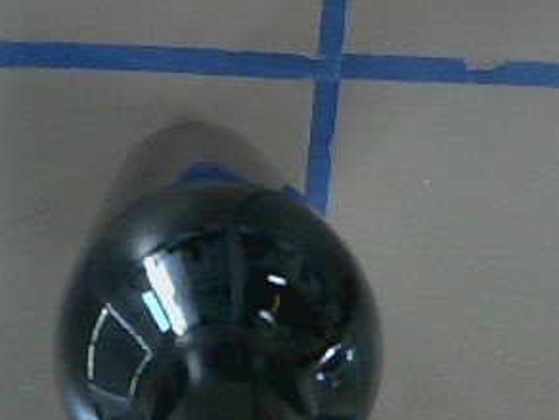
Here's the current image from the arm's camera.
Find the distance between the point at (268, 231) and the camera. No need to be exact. 195 mm.
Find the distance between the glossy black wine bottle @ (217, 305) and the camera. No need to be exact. 181 mm.
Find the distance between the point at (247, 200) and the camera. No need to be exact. 202 mm.
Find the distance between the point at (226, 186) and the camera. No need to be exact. 208 mm.
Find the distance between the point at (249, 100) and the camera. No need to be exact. 345 mm.
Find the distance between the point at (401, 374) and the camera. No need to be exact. 392 mm.
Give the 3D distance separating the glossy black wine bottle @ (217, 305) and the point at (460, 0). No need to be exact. 214 mm.
